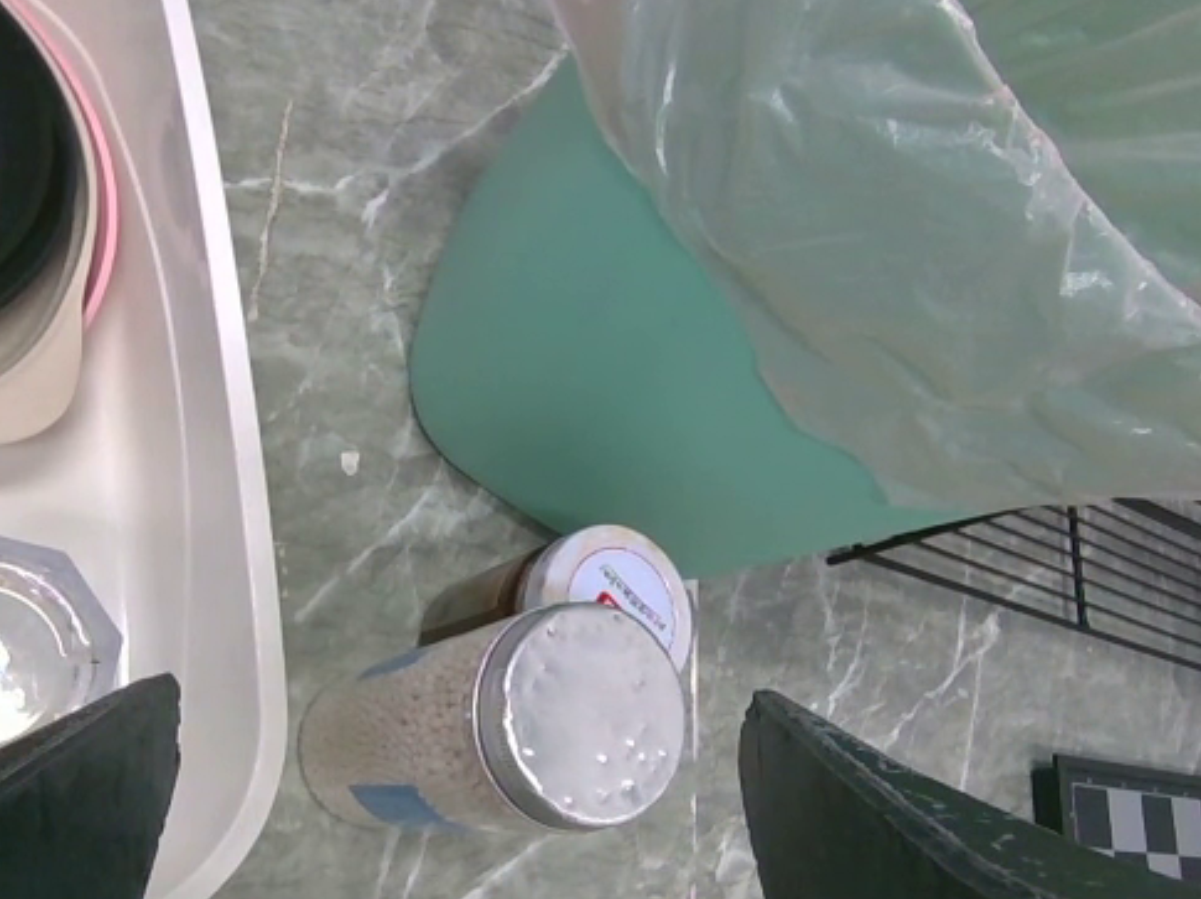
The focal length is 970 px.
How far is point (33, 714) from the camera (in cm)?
23.6
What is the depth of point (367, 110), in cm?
42.4
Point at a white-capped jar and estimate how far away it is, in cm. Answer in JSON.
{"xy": [538, 721], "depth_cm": 23.4}
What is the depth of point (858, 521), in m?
0.33
